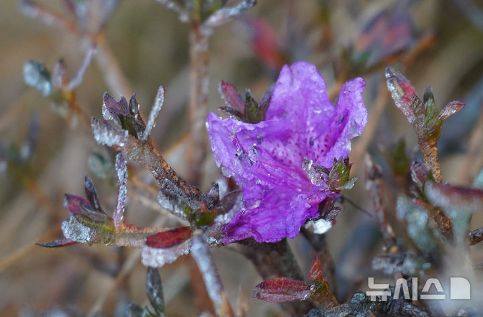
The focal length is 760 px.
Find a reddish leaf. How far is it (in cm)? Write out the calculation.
Position in the image: (282, 290)
Edges: (253, 291), (309, 289)
Size in the image = sqrt((309 - 253)^2 + (291 - 289)^2) = 56 px
Actual size: about 1.2 cm
Distance from the camera = focal length * actual size / size in the image = 760 * 1.2 / 56 = 16.3 cm
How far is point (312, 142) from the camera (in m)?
0.18
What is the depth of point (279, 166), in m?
0.18
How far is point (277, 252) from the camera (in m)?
0.18
